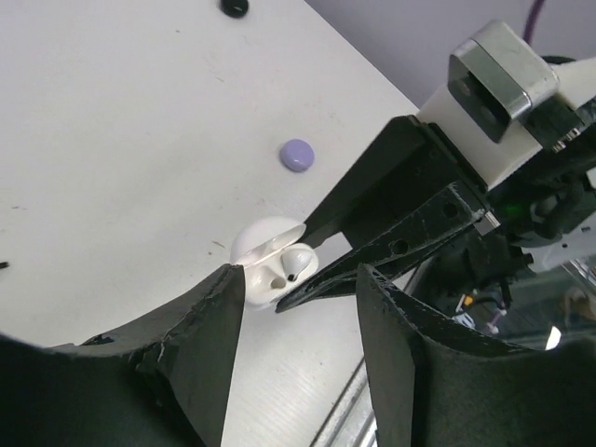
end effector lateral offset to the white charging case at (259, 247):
left 2 centimeters
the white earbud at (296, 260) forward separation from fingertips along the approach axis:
3 centimeters
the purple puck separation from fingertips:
40 centimeters
